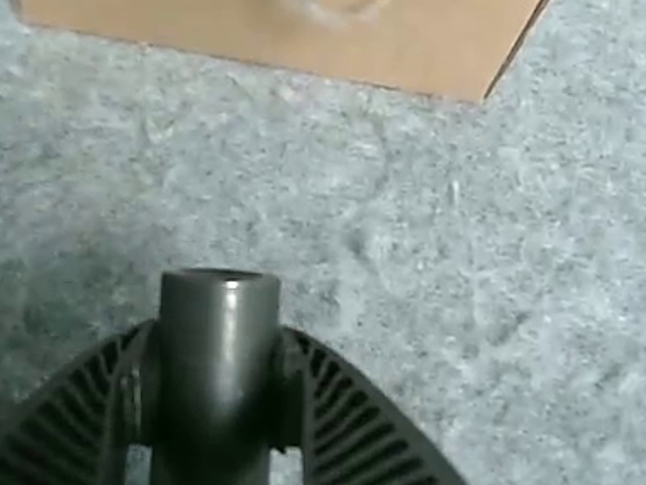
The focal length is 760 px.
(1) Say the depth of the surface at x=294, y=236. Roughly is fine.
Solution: 0.21m
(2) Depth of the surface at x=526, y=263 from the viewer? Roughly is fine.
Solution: 0.22m
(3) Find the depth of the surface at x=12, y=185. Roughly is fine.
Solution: 0.20m
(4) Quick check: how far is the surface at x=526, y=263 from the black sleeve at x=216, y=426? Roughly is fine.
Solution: 0.13m
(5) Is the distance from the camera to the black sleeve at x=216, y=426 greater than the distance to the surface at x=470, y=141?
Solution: No
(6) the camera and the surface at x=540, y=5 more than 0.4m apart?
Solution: No
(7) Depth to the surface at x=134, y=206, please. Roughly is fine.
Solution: 0.20m
